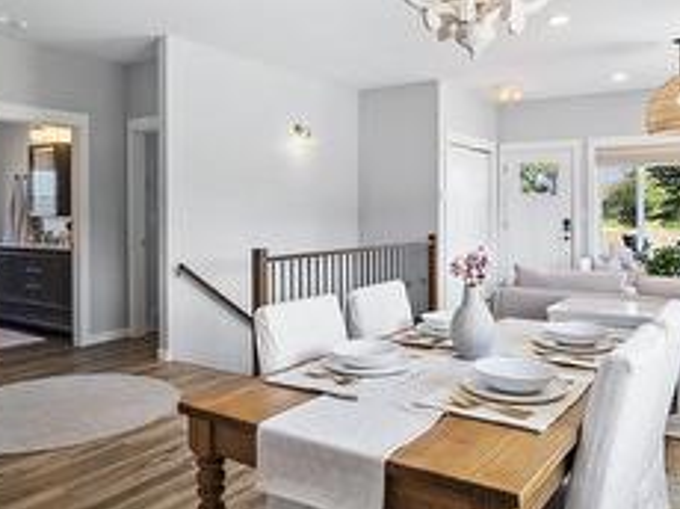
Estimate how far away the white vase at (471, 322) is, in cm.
198.8
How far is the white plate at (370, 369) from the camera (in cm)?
186.0
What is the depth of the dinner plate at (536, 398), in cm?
161.8
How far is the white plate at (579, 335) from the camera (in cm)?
213.5
